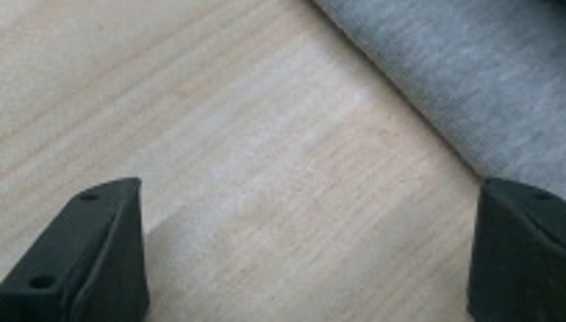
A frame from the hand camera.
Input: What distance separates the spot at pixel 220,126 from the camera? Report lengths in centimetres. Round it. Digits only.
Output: 12
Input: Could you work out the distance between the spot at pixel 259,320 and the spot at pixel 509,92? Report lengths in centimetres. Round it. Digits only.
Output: 7
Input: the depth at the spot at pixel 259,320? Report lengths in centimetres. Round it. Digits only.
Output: 11
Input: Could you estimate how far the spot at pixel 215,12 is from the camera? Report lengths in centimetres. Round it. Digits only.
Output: 13
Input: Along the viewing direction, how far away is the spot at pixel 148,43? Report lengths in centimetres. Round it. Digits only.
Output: 13
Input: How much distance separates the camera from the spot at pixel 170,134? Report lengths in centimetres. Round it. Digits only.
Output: 12
